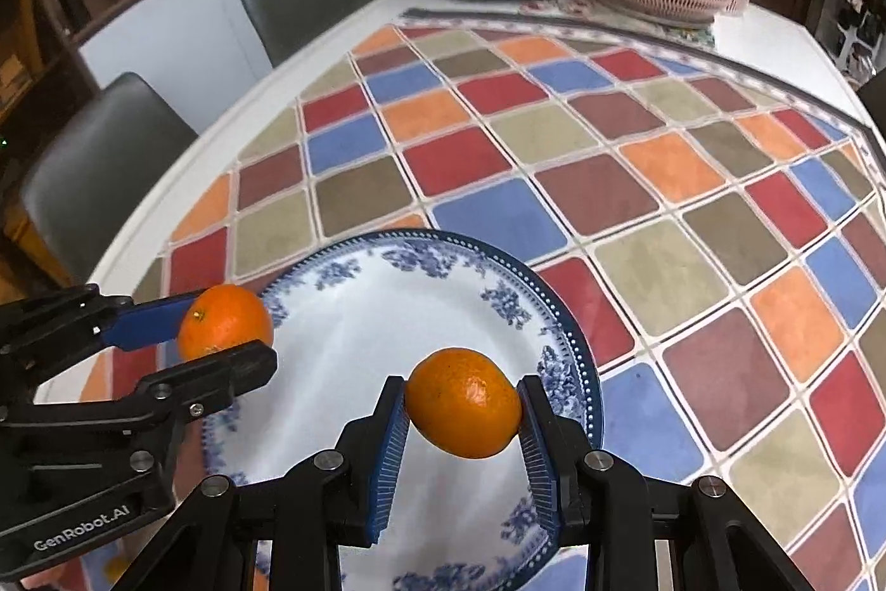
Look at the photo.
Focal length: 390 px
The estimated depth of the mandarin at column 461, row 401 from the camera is 10 cm.
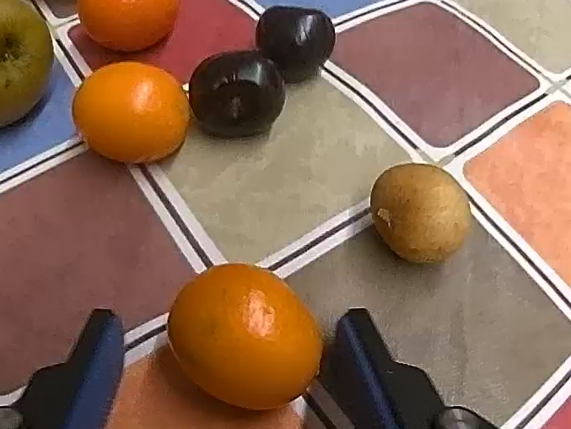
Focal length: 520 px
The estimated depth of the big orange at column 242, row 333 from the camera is 10 cm.
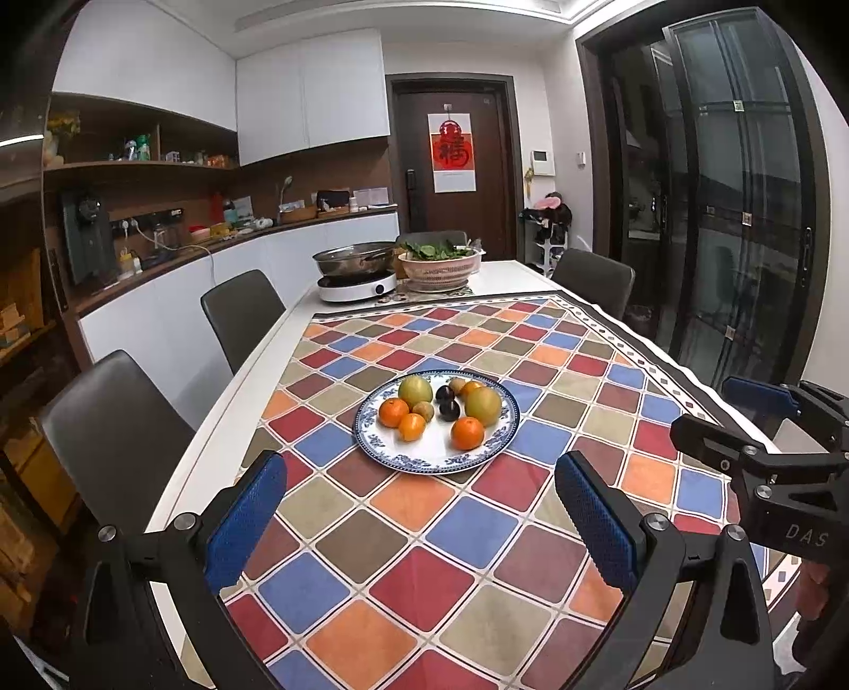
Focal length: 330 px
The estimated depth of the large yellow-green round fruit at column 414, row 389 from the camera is 44 cm.
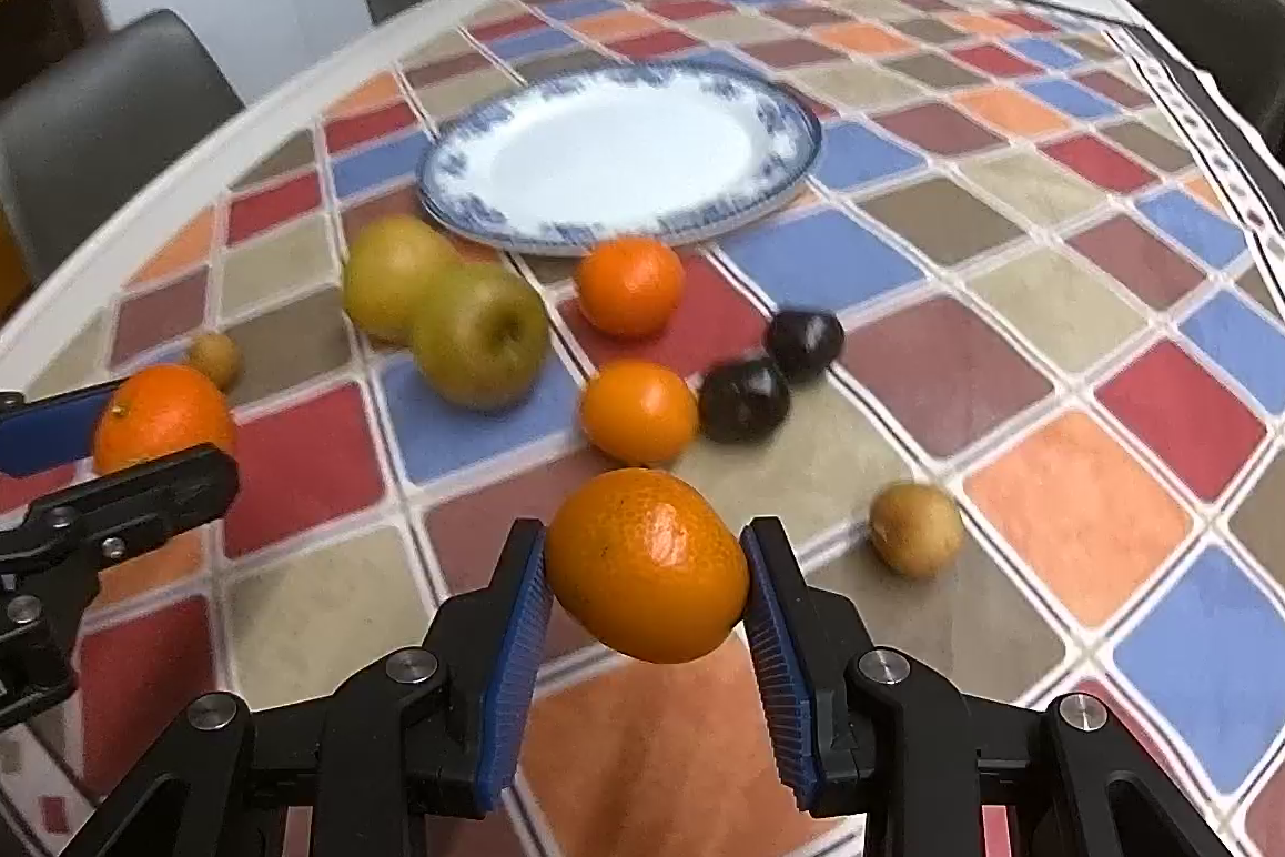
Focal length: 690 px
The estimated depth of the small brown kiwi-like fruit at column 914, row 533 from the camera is 17 cm.
